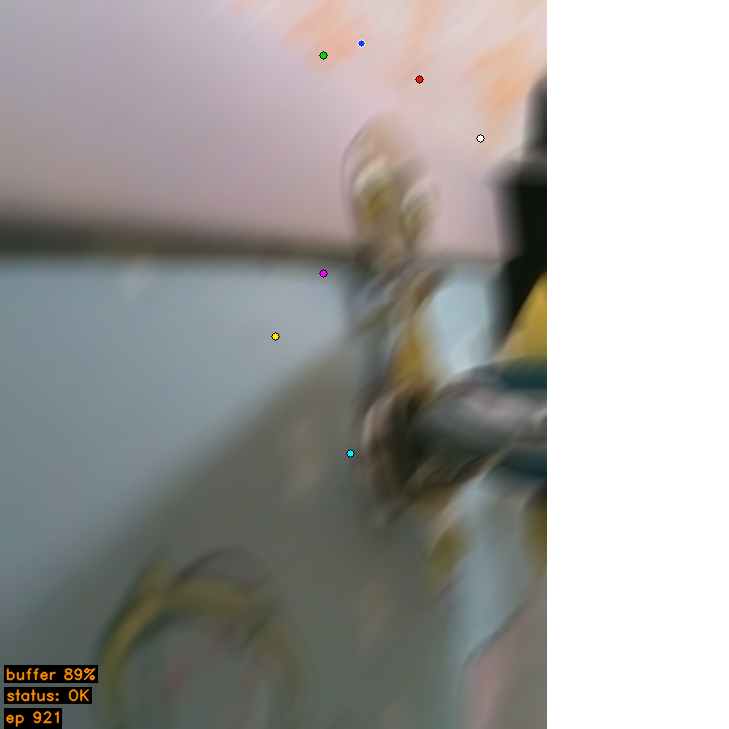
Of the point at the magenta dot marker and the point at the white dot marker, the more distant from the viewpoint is the point at the white dot marker.
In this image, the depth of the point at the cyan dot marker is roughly 0.07 meters.
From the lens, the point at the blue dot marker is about 0.70 meters away.
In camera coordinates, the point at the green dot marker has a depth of 0.71 meters.
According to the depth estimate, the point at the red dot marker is 0.69 meters from the camera.
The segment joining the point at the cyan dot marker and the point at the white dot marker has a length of 0.66 meters.
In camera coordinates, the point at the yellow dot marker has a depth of 0.06 meters.
